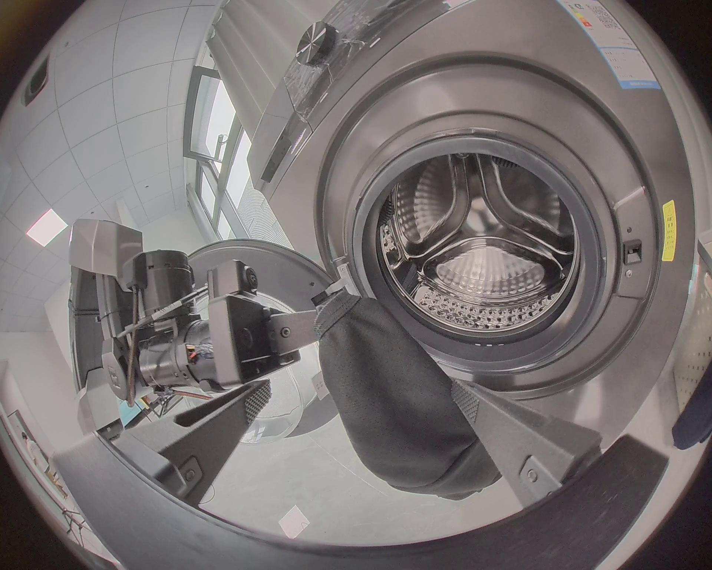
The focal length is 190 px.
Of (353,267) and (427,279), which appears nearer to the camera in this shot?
(353,267)

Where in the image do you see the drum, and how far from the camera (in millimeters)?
[481,252], 435 millimeters

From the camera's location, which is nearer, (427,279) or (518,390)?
(518,390)

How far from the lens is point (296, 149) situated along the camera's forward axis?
0.784 feet

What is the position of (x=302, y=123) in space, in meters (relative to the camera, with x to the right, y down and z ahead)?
(-0.072, -0.215, 0.204)

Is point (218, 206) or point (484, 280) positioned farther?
point (218, 206)

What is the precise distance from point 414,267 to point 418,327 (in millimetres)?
256

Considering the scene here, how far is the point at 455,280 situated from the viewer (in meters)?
0.520

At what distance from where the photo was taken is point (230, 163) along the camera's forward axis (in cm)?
171.3

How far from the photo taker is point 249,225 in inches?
85.53

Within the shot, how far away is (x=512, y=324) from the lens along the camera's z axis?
0.269m

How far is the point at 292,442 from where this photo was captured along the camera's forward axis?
62.6 centimetres

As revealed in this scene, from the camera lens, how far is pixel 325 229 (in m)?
0.314

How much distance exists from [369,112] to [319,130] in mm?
72

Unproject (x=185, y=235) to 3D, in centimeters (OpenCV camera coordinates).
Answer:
(-323.6, -94.3, 284.7)

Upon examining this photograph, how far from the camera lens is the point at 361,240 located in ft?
0.894

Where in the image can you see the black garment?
[392,402]

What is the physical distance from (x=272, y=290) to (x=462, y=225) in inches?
17.43

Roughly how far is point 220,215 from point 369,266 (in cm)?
340.1
